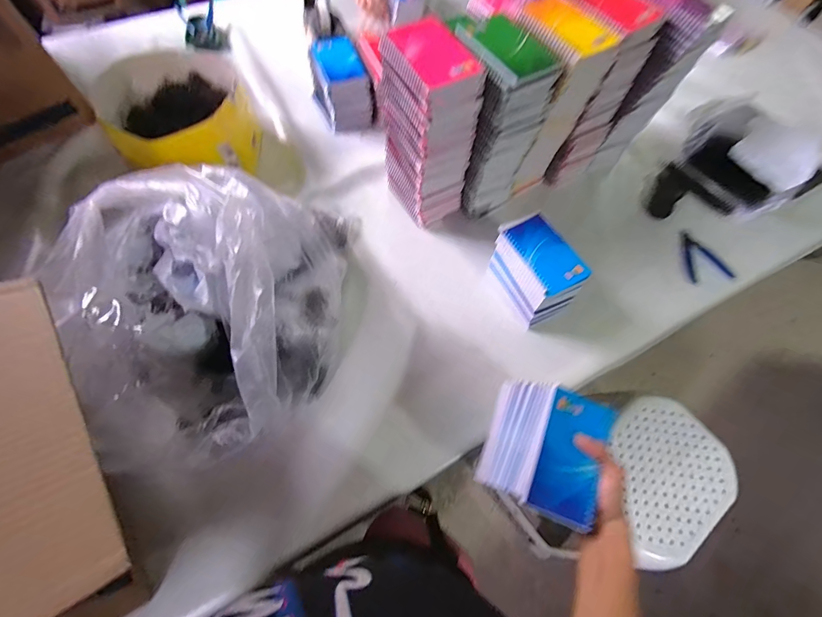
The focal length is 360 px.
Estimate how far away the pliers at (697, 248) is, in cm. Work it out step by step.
Edges: (680, 232), (735, 278)
Actual size parallel to the image plane ≈ 13.7 cm
Apparent size = √((735 − 680)² + (278 − 232)²) = 72 px
Distance = focal length × actual size ÷ apparent size = 360 × 13.7 ÷ 72 = 68.5 cm
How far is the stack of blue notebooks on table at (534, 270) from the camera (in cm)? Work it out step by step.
Edges: (500, 228), (567, 306)
Actual size parallel to the image plane ≈ 17.0 cm
Apparent size = √((567 − 500)² + (306 − 228)²) = 103 px
Distance = focal length × actual size ÷ apparent size = 360 × 17.0 ÷ 103 = 59.4 cm
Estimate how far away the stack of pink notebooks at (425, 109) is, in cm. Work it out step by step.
Edges: (431, 16), (431, 226)
Actual size parallel to the image plane ≈ 33.2 cm
Apparent size = 226 − 16 = 210 px
Distance = focal length × actual size ÷ apparent size = 360 × 33.2 ÷ 210 = 56.9 cm
